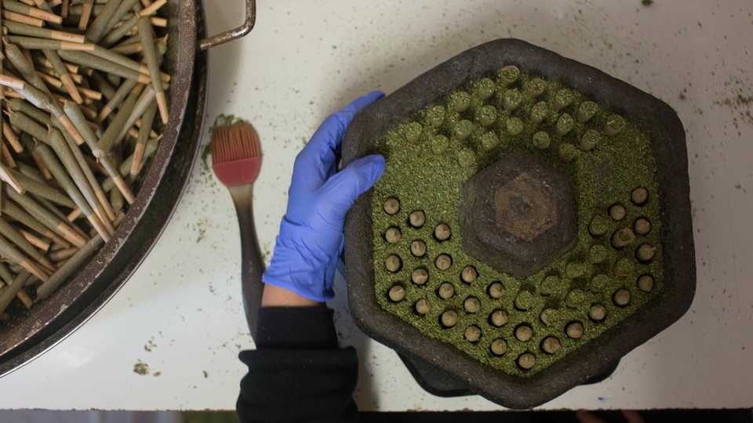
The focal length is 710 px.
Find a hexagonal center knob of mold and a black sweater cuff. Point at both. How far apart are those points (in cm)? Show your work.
Hexagonal center knob of mold: pixel (518, 215), depth ≈ 50.0 cm
Black sweater cuff: pixel (296, 328), depth ≈ 59.3 cm
Difference across the image ≈ 19.1 cm
Depth difference = 59.3 − 50.0 = 9.3 cm
Straight-line distance = √(difference across the image² + depth difference²) = √(19.1² + 9.3²) = 21.2 cm
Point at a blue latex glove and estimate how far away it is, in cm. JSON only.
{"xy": [320, 207], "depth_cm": 57.7}
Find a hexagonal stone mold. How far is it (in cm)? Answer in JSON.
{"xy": [597, 349], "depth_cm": 51.9}
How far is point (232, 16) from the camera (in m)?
0.677
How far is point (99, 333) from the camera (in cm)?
65.2
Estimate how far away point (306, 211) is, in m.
0.589
